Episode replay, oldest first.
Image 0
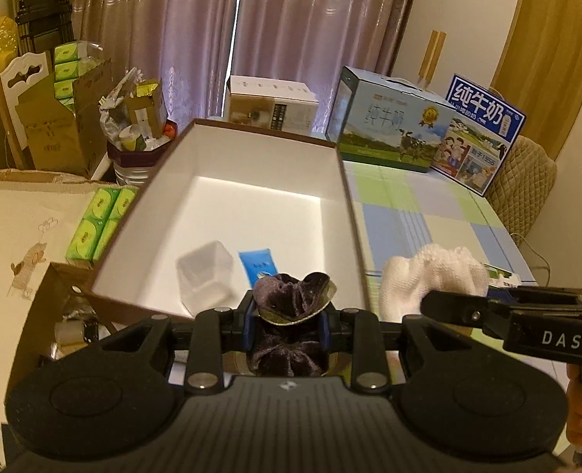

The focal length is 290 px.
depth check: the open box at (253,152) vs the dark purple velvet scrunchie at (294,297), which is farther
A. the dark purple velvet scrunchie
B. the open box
B

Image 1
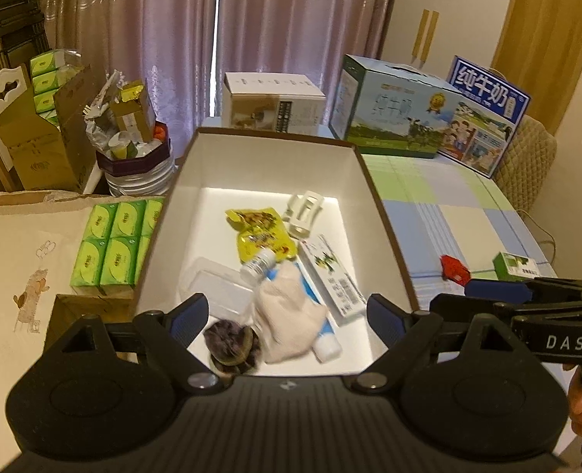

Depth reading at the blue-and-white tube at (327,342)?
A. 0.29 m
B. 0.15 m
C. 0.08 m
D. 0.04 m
A

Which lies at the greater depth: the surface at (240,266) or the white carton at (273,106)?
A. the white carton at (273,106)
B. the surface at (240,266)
A

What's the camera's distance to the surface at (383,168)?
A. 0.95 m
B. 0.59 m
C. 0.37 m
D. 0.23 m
B

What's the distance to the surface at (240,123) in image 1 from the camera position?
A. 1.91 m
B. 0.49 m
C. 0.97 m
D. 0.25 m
B

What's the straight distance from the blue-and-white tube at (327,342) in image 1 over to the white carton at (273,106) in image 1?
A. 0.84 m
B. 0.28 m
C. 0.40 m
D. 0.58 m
C

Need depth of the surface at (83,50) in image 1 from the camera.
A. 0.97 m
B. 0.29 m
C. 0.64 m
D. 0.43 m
A

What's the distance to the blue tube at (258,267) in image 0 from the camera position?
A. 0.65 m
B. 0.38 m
B

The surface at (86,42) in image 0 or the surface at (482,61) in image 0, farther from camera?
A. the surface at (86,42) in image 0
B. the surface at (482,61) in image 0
A

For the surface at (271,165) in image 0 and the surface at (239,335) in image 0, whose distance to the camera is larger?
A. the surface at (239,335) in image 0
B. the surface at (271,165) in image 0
B

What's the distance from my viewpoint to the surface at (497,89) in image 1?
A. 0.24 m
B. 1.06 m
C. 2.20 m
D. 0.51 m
D

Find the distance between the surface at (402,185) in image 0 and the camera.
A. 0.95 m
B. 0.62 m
B

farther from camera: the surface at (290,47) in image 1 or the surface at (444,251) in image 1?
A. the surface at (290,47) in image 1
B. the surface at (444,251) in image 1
A

